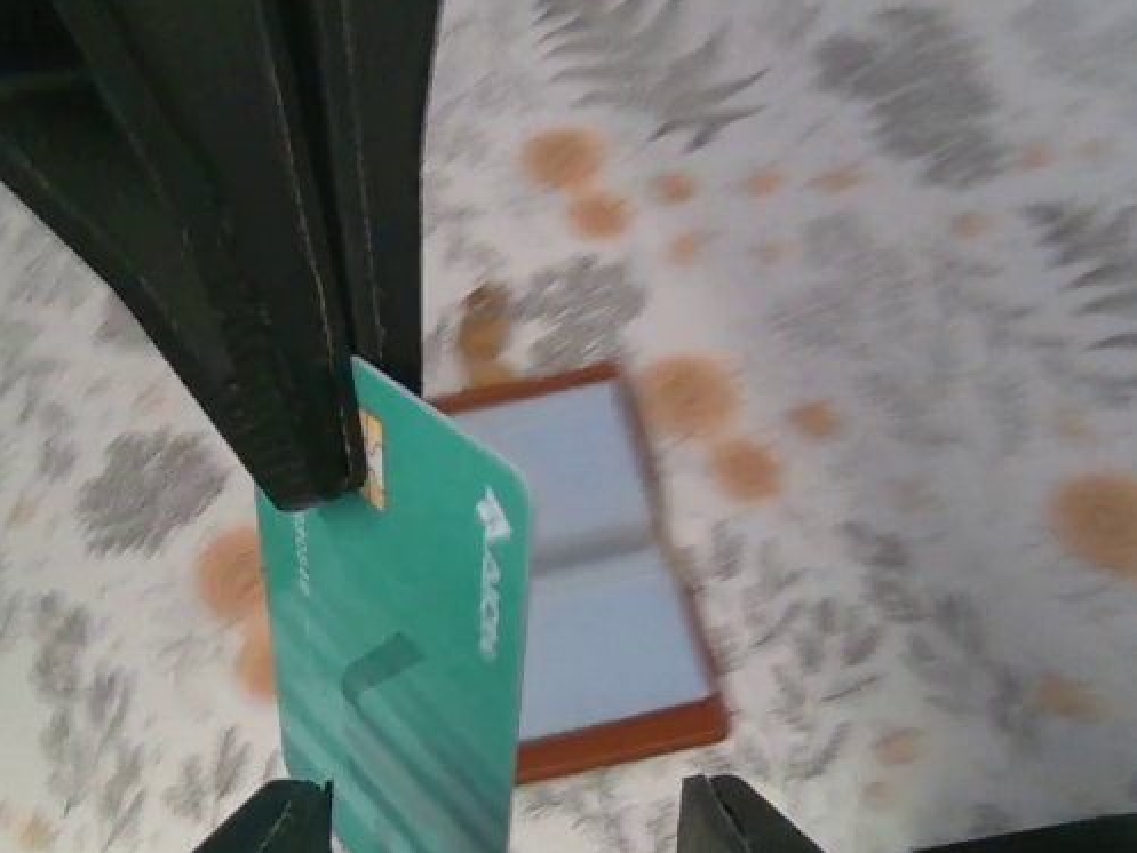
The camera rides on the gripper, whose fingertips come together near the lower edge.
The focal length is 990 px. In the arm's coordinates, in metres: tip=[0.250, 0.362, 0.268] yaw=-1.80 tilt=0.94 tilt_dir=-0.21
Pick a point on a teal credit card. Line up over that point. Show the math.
Teal credit card: pixel (394, 563)
Where the gripper would land: (519, 843)
Gap right in the picture ≈ -0.012 m
Gap up in the picture ≈ 0.026 m
Picture right, in the arm's axes = (cos(yaw), sin(yaw)) = (cos(-1.80), sin(-1.80)) = (-0.227, -0.974)
Picture up, in the arm's axes = (-sin(yaw), cos(yaw)) = (0.974, -0.227)
Move = gap right * picture right + gap up * picture up = -0.012 * (-0.227, -0.974) + 0.026 * (0.974, -0.227) = (0.028, 0.006) m
New position = tip + move = (0.250, 0.362) + (0.028, 0.006) = (0.278, 0.368) m
Length of the move = sqrt(0.028^2 + 0.006^2) = 0.029 m
Lined up before the move (within 0.02 m)? 0.029 >= 0.02, so no
